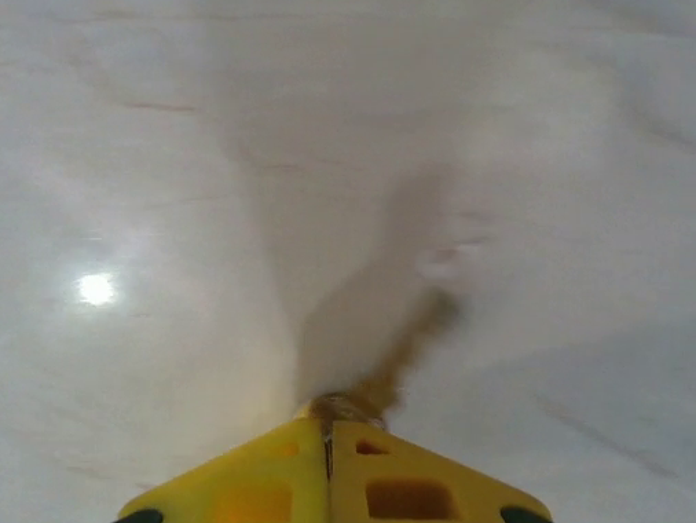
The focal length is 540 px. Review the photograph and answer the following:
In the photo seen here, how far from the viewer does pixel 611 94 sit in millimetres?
84

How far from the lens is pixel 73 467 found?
4.02 inches

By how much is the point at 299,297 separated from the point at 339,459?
0.091ft

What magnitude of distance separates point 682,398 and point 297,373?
6.7cm

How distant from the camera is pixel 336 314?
0.093 meters

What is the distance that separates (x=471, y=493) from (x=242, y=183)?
0.056m

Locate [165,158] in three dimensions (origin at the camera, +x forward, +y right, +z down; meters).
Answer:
(0.087, -0.030, -0.017)

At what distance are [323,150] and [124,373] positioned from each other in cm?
5.4

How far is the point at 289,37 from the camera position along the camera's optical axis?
82 mm

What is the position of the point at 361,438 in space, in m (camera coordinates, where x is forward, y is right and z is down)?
(0.084, 0.002, 0.027)

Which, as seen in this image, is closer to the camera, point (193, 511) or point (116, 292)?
point (193, 511)

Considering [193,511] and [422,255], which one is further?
[422,255]

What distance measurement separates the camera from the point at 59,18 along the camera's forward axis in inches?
3.20

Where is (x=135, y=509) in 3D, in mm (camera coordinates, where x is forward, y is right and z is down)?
(65, -26, 30)

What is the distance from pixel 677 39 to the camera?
0.082 metres

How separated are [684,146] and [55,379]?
11.4cm

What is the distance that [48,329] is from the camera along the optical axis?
0.311 ft

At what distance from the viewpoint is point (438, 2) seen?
0.264 feet

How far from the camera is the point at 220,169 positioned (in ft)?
0.286
